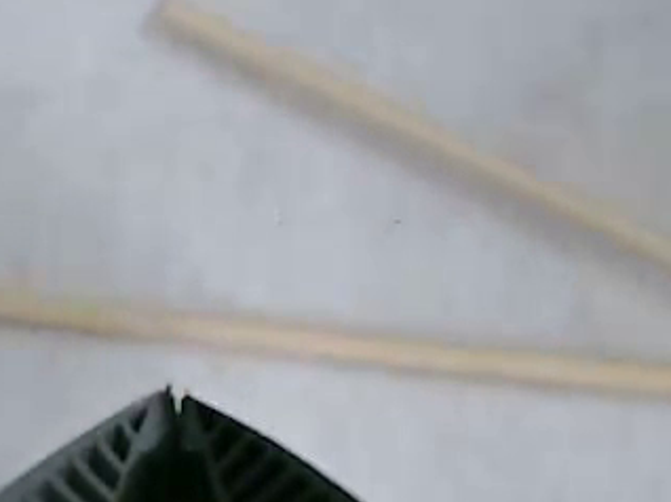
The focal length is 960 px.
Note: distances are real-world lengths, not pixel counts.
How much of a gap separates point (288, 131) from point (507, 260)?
0.043 m

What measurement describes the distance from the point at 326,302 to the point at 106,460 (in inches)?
2.39

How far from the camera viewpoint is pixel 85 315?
0.531 feet

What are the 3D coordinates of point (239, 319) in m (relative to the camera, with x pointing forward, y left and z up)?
(0.163, 0.016, -0.012)

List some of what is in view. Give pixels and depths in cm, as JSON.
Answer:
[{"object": "chopsticks", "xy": [401, 351], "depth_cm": 16.4}]

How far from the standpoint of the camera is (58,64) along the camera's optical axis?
0.537ft

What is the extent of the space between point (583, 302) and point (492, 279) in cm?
1.5

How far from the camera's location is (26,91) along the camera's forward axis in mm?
163

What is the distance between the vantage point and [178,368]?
16.2 cm

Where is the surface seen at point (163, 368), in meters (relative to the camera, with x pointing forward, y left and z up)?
(0.162, 0.029, -0.020)

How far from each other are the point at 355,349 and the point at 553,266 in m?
0.035

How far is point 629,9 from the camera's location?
0.168 metres

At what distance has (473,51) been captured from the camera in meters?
0.167

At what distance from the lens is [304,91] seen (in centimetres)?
16.5

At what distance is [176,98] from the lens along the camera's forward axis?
0.164m
